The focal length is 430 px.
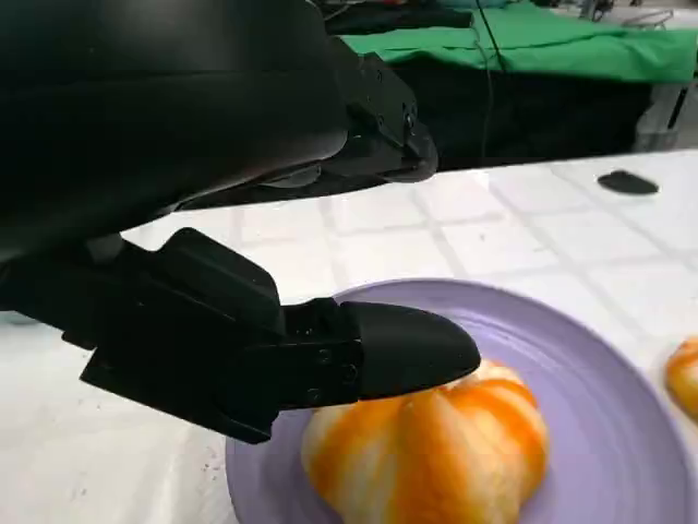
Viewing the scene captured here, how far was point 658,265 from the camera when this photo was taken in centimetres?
33.7

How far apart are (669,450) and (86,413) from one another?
0.295 metres

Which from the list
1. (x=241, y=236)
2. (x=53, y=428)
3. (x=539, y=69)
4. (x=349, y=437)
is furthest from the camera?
(x=539, y=69)

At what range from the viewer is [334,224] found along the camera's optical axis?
0.418 meters

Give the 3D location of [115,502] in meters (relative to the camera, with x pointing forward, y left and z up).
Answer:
(0.197, 0.111, -0.111)

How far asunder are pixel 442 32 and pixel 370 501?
31.26 inches

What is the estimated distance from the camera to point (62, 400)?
24.8cm

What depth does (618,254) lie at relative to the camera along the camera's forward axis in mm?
351

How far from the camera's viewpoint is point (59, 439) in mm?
226

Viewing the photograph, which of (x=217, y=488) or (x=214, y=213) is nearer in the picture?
(x=217, y=488)

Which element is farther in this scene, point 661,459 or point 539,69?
point 539,69

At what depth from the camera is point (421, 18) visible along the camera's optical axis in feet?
2.800

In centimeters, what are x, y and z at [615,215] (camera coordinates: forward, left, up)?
(40.9, -25.0, 4.6)

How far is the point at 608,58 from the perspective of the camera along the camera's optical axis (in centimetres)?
64.3

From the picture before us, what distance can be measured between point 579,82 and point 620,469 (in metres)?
0.648

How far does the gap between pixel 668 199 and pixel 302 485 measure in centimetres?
45.0

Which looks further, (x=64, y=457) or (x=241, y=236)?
(x=241, y=236)

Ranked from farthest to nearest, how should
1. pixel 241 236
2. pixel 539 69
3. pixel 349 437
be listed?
pixel 539 69 > pixel 241 236 > pixel 349 437

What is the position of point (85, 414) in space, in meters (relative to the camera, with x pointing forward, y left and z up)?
(0.240, 0.152, -0.085)

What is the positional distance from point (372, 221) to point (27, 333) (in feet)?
0.953

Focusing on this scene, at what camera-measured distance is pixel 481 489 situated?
149mm

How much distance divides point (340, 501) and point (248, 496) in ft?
0.136

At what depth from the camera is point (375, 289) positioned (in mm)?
280
